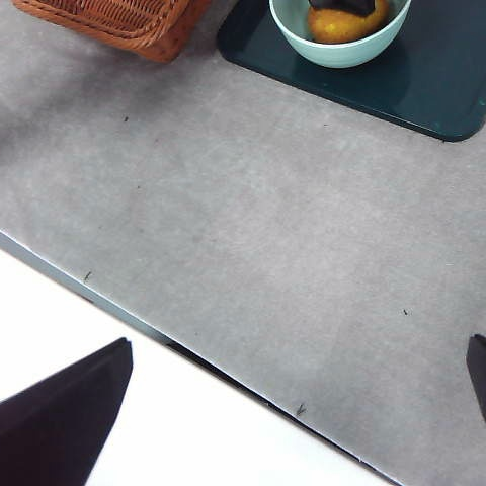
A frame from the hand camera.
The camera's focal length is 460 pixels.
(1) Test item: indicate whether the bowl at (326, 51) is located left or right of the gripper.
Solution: Right for the bowl at (326, 51).
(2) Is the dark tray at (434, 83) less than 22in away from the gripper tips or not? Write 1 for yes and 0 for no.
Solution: 1
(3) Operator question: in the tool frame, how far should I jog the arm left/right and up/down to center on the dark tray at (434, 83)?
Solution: It's 4.6in to the right and 2.2in up.
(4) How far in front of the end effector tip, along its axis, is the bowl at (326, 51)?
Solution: Approximately 11.5in.
